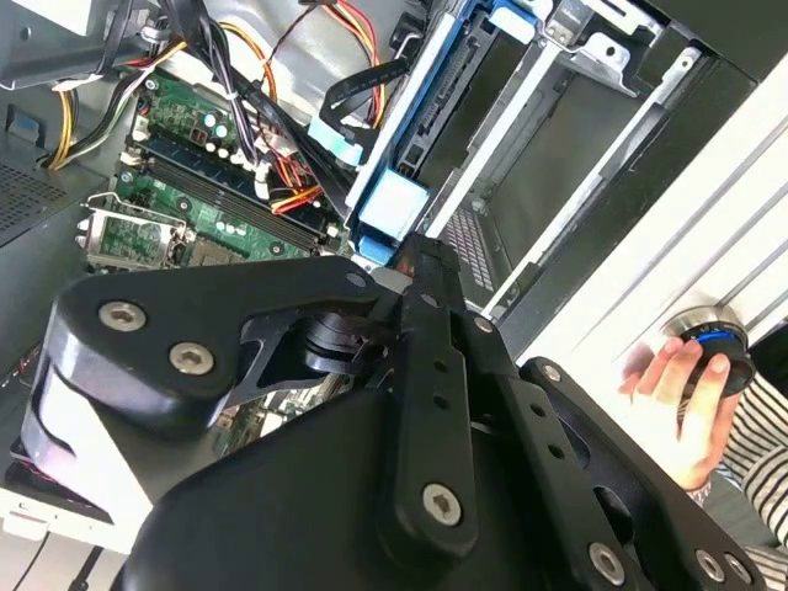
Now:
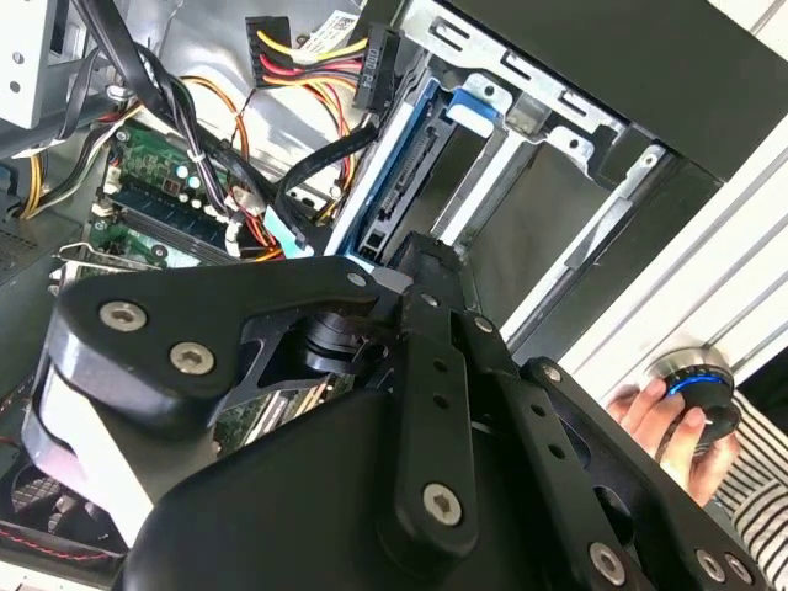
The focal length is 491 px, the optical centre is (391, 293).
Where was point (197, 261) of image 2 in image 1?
[222, 213]
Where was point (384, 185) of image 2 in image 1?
[425, 99]
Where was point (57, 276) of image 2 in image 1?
[84, 226]
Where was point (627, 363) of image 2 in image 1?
[643, 323]
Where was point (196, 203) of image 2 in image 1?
[223, 152]
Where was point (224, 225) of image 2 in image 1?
[251, 173]
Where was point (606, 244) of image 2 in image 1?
[641, 150]
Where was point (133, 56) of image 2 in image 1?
out of view
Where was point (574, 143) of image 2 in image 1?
[610, 51]
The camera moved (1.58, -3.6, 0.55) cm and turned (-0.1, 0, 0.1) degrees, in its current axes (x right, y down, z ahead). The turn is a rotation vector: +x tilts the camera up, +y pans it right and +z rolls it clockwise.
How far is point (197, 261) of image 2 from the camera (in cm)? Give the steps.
Same point in image 1: (222, 213)
Lens distortion: small
Corrected for the turn = (222, 213) rotated by (0.1, 0, -0.1) degrees = (222, 212)
Shift in y = 212 - 261 = -49 px
Pixels from centre = 212 - 293 = -81 px
Depth = (focal length × move down - pixels from centre × move ahead) / shift = (491 × (-3.6) - (-81) × 0.55) / (-49) = (-1767.6 - (-44.55)) / (-49) = -1723.05 / (-49) = 35.2 cm
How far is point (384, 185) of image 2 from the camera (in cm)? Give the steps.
Same point in image 1: (425, 99)
Lens distortion: small
Corrected for the turn = (425, 99) rotated by (0.1, 0, -0.1) degrees = (425, 98)
Shift in y = 98 - 185 = -87 px
Pixels from centre = 98 - 293 = -195 px
Depth = (focal length × move down - pixels from centre × move ahead) / shift = (491 × (-3.6) - (-195) × 0.55) / (-87) = (-1767.6 - (-107.25)) / (-87) = -1660.35 / (-87) = 19.1 cm
